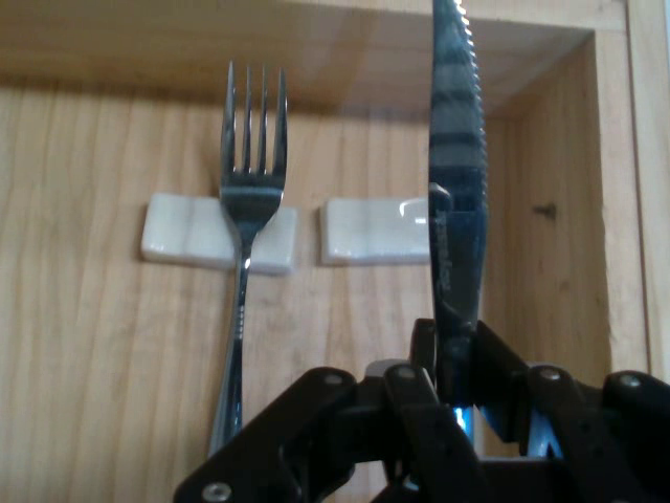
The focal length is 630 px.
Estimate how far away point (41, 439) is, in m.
0.298
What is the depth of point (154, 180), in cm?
33.2
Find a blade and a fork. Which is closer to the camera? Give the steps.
Blade: pixel (456, 170), depth: about 16.4 cm
Fork: pixel (249, 194), depth: about 31.2 cm
Comparison: 16.4 < 31.2
Answer: blade
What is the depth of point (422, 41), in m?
0.291
